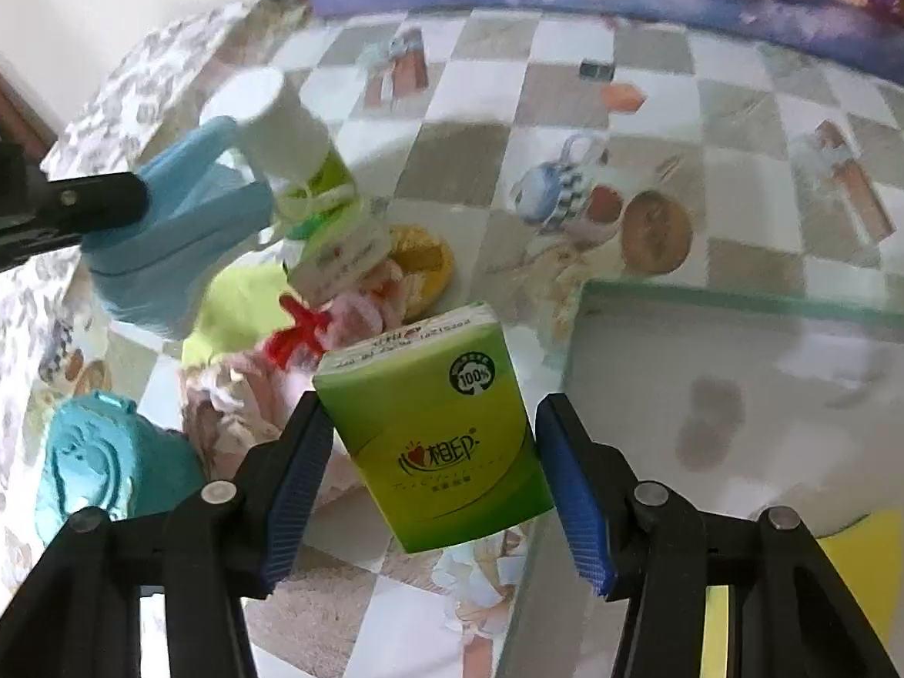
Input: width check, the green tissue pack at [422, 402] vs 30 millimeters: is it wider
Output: yes
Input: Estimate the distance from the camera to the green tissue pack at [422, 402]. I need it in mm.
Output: 107
